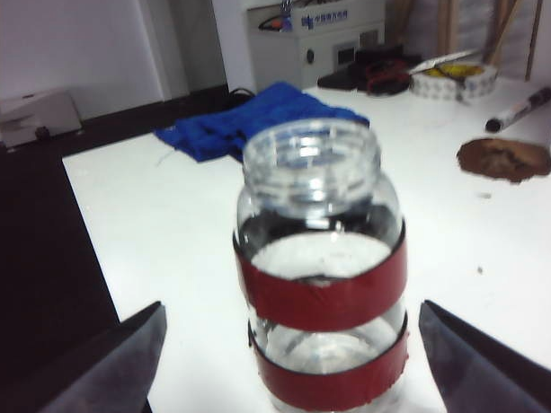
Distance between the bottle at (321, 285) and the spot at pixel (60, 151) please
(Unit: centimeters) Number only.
316.2
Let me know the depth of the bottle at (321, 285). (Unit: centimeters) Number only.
12.7
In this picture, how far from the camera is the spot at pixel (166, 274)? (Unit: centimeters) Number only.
29.8
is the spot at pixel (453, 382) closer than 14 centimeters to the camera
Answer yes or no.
Yes.
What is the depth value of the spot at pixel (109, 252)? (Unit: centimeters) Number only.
33.3
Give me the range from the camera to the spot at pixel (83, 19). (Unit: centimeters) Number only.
324.6
